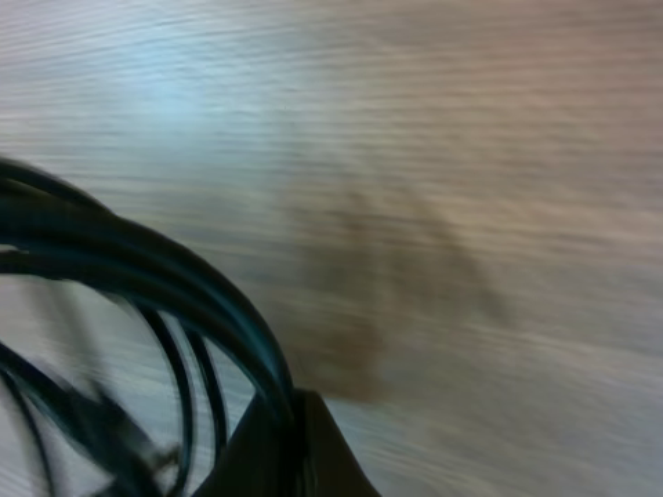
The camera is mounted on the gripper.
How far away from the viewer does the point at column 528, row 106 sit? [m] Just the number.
0.108
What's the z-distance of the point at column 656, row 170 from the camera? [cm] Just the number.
10.2
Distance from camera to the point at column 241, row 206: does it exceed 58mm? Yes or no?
Yes
